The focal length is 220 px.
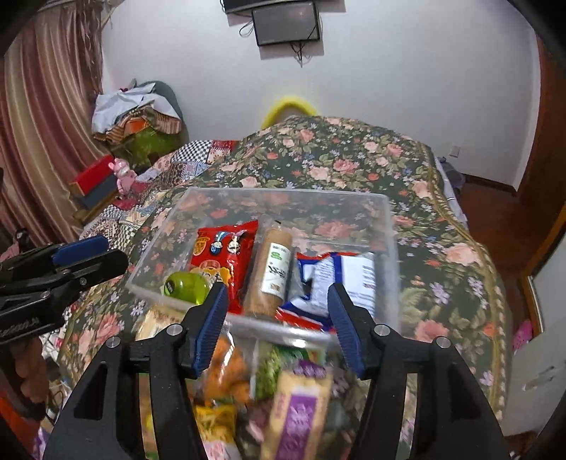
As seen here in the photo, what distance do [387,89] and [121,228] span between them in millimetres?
1662

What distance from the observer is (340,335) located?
90mm

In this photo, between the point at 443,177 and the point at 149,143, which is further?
the point at 149,143

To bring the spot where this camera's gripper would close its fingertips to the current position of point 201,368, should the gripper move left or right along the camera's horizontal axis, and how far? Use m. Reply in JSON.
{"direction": "left", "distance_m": 0.029}

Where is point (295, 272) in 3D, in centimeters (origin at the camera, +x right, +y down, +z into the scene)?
(2.1, 4.2, 24.1)

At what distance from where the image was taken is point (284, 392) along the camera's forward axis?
0.141 m

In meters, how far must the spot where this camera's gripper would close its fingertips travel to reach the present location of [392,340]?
0.075

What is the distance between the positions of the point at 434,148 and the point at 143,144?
84.83 inches

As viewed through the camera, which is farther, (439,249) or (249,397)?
(439,249)

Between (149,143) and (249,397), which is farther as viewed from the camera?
(149,143)

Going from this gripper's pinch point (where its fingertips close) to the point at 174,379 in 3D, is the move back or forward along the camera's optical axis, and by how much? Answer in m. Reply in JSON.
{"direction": "back", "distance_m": 0.078}

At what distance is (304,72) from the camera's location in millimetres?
1138

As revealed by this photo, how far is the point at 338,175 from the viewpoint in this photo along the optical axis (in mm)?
508

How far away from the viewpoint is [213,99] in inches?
54.16

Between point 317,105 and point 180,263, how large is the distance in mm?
1438

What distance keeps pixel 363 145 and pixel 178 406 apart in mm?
665

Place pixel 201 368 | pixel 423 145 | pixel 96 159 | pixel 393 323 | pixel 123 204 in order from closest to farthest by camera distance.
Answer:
pixel 201 368
pixel 393 323
pixel 423 145
pixel 123 204
pixel 96 159

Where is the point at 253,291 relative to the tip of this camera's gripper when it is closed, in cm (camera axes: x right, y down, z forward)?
(-2.4, 1.9, 8.2)

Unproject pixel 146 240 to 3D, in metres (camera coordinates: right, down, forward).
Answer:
(-0.239, 0.010, 0.354)

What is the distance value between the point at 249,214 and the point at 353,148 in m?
0.435

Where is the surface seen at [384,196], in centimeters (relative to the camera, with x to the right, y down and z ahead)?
(11.8, -4.2, 21.7)

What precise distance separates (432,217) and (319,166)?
0.985 feet

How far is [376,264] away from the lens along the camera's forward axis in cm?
20.6

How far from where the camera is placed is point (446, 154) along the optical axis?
1236 mm

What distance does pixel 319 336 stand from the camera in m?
0.139

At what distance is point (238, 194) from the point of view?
269 mm

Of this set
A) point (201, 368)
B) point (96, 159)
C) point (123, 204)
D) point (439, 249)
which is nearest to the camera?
point (201, 368)
